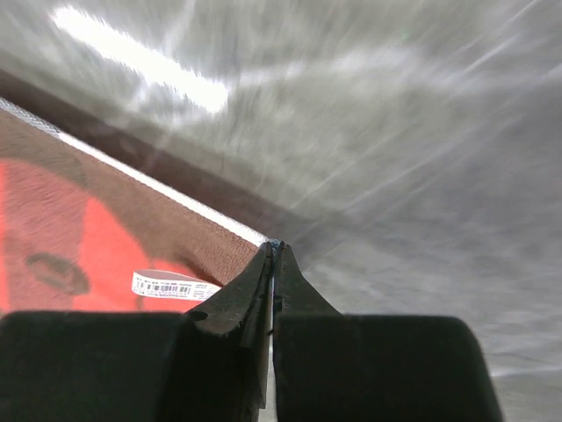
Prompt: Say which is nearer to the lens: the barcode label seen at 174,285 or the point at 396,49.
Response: The point at 396,49

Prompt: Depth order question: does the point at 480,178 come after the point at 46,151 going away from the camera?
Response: No

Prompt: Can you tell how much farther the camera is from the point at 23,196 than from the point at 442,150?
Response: 2.0 inches

